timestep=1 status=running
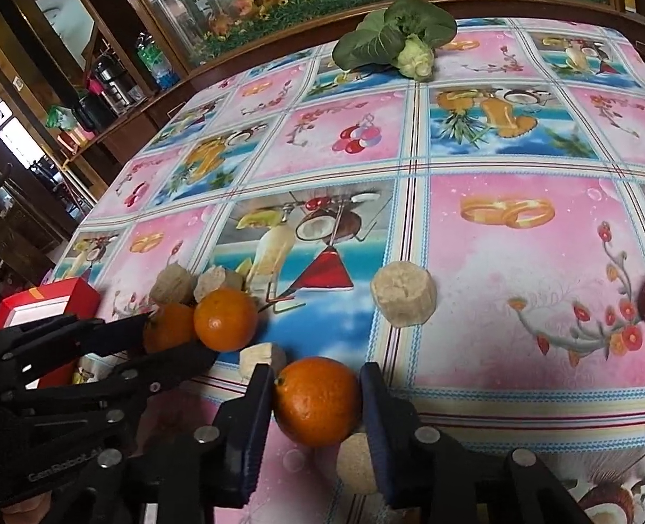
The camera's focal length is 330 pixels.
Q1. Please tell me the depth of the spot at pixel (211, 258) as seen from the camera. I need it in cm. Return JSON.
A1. {"result_cm": 21.5}

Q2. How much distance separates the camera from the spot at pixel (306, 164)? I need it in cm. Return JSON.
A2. {"result_cm": 24.3}

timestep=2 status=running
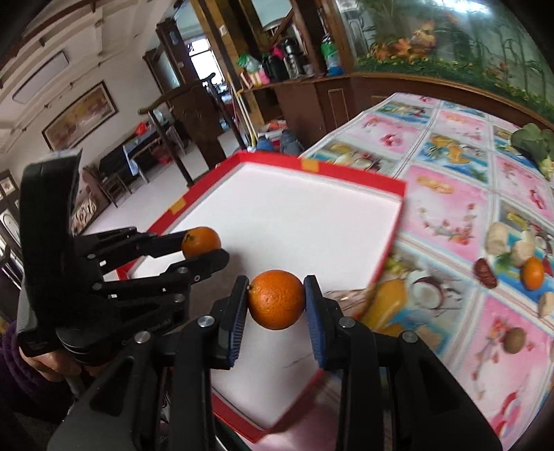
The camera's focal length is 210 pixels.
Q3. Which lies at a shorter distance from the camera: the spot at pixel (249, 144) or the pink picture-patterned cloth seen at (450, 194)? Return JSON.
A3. {"result": "pink picture-patterned cloth seen at (450, 194)"}

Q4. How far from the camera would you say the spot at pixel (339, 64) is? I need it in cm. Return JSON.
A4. {"result_cm": 102.6}

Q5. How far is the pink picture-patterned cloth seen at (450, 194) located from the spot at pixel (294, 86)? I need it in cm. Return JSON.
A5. {"result_cm": 144.0}

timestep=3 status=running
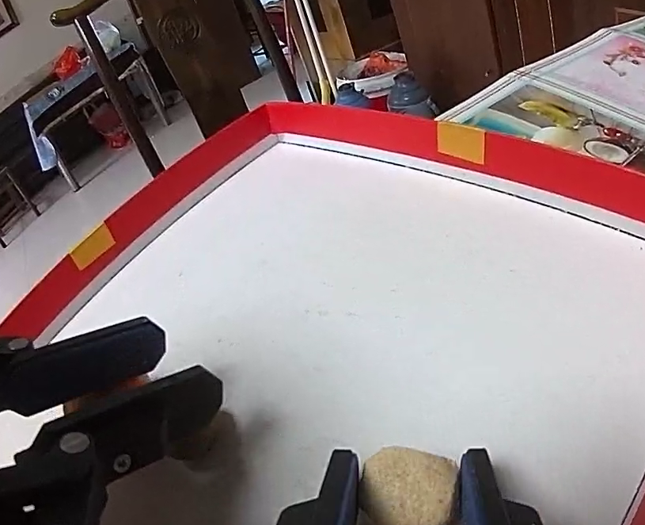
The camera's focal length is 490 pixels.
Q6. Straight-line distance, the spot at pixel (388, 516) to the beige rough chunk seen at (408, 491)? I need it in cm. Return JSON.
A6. {"result_cm": 0.8}

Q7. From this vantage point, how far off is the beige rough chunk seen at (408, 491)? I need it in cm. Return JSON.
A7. {"result_cm": 10.4}

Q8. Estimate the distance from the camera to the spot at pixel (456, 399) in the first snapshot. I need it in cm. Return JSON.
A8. {"result_cm": 10.8}

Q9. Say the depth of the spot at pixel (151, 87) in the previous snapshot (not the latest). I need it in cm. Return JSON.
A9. {"result_cm": 326.4}

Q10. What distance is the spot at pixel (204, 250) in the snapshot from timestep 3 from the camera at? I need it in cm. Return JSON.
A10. {"result_cm": 23.4}

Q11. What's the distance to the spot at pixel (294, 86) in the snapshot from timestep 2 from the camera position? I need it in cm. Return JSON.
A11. {"result_cm": 126.0}

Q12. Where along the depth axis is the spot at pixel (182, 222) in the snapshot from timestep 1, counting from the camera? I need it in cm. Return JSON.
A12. {"result_cm": 26.0}

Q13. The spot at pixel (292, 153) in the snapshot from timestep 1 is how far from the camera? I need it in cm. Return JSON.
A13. {"result_cm": 26.5}

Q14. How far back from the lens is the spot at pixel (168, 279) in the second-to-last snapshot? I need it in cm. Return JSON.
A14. {"result_cm": 12.5}

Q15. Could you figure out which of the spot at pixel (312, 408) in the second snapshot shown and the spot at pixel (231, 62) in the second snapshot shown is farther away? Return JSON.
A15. {"result": "spot at pixel (231, 62) in the second snapshot shown"}

